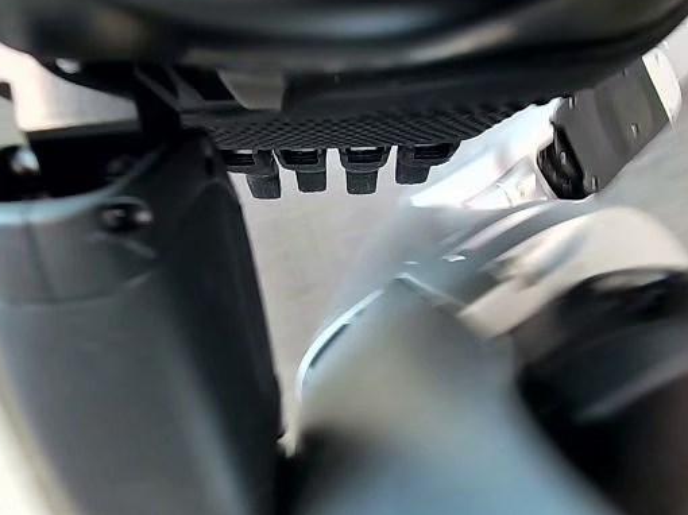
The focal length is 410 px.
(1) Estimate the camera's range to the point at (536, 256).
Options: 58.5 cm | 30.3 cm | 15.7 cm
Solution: 15.7 cm
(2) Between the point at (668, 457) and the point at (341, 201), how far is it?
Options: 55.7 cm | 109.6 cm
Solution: 55.7 cm
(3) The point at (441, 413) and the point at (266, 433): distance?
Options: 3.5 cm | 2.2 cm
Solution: 3.5 cm
